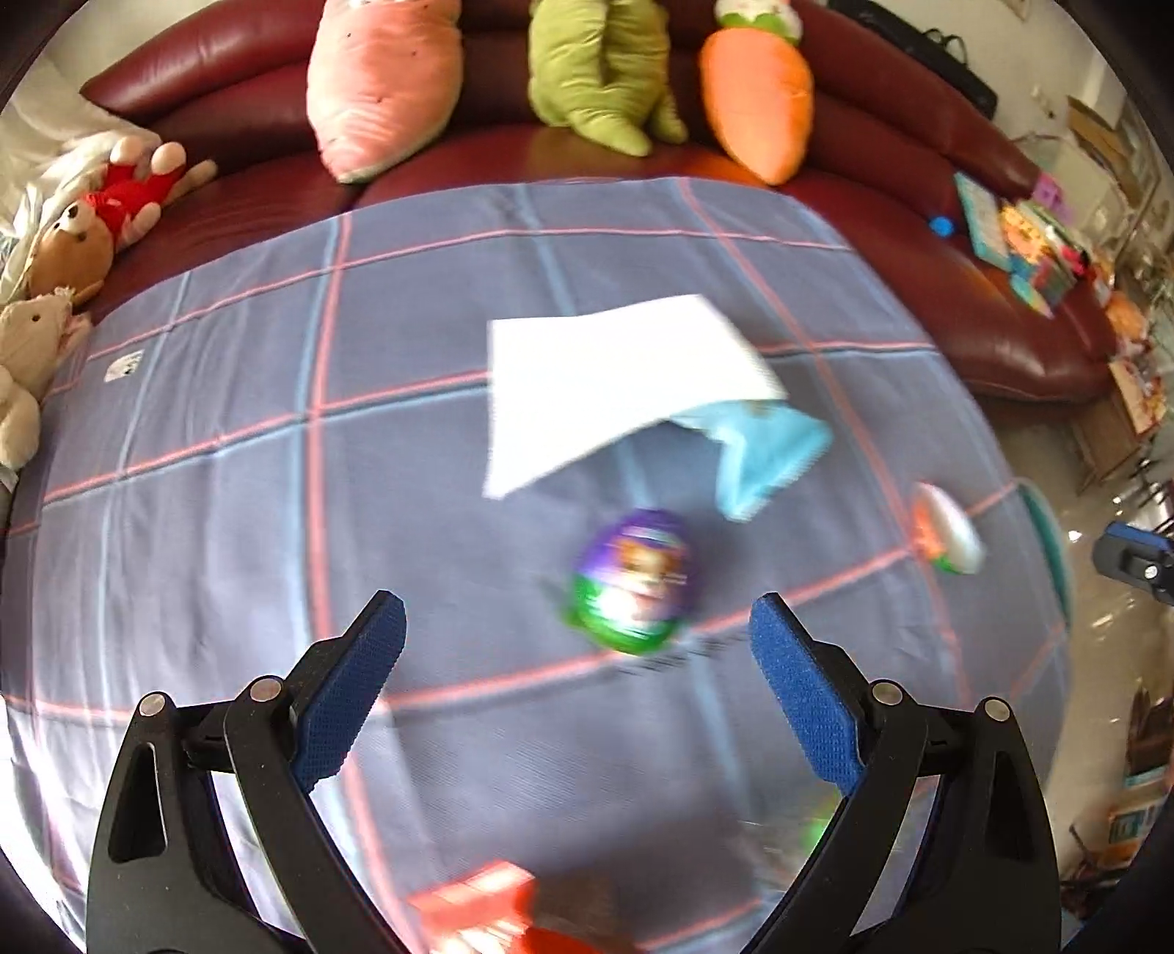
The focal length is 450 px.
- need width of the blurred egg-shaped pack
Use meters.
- 0.050 m.
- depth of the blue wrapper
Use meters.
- 0.195 m.
